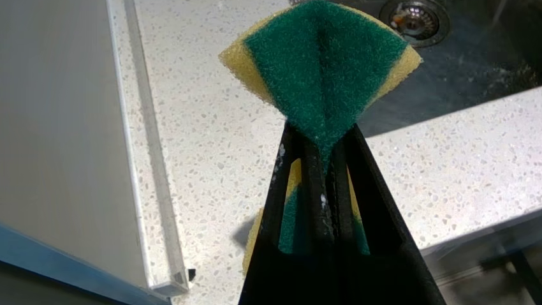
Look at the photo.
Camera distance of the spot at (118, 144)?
287 millimeters

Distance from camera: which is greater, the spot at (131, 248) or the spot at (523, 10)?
the spot at (523, 10)

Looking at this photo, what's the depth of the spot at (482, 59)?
586 millimeters

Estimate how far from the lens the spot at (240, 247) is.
311 millimeters

